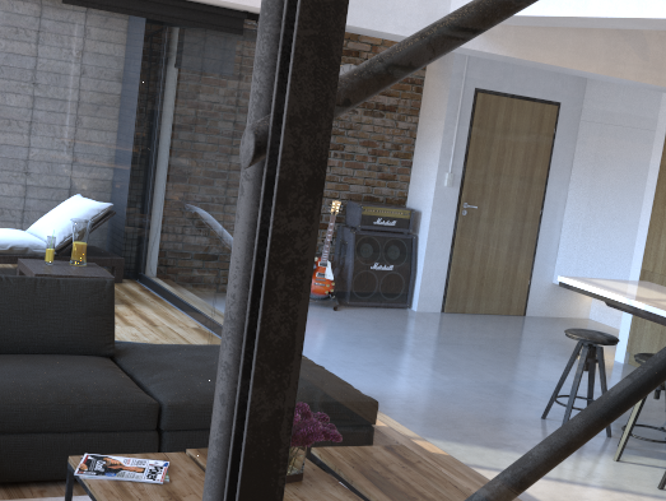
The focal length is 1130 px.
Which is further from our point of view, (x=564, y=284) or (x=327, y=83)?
(x=564, y=284)

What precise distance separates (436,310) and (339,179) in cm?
10

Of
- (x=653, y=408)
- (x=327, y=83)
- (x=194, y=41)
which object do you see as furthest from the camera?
(x=194, y=41)

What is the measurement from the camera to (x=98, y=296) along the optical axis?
5.24 m

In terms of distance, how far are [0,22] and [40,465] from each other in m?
3.02

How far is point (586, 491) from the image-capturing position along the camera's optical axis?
76 centimetres

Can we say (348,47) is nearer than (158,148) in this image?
Yes

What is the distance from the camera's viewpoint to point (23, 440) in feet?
14.6

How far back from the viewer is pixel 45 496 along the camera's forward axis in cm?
443

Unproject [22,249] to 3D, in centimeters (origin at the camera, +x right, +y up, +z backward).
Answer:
(-178, 0, -676)

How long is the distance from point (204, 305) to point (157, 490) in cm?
336

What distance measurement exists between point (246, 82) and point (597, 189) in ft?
20.4

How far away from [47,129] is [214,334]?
5.01 ft

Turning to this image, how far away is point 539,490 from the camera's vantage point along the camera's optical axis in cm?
74

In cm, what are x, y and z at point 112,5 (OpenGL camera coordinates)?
(-115, 129, -624)

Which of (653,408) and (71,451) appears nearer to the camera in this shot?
(653,408)

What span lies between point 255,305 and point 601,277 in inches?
9.4

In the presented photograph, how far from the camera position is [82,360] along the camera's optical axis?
507 cm

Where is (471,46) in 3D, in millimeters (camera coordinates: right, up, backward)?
(80, 117, -654)

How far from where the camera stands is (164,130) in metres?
6.78

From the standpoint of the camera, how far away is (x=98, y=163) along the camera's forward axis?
6.75 meters

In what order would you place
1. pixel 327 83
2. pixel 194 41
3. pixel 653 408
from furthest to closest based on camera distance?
pixel 194 41, pixel 653 408, pixel 327 83

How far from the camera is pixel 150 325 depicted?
694 centimetres
